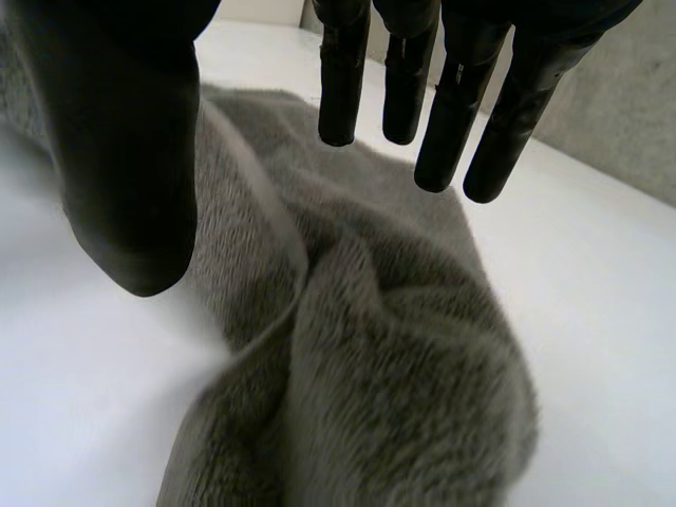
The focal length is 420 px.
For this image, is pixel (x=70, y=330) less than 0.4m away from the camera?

yes

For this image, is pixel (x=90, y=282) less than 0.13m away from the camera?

no

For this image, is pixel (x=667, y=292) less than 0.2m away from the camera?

no

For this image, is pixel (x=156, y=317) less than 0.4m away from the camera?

yes

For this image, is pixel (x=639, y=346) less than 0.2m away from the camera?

no

